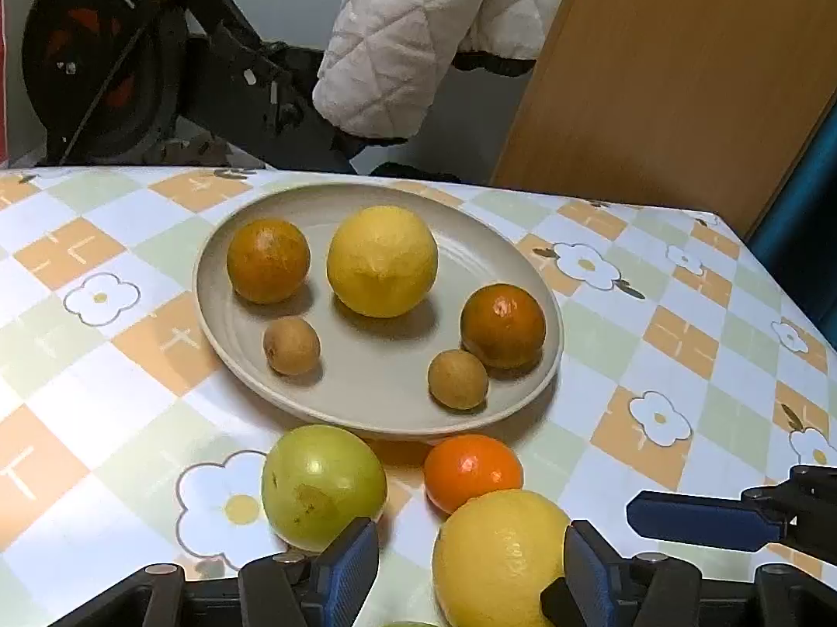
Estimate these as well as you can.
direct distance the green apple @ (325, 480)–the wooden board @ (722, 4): 22.9 inches
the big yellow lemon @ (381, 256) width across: 2.1 inches
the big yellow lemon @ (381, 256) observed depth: 10.5 inches
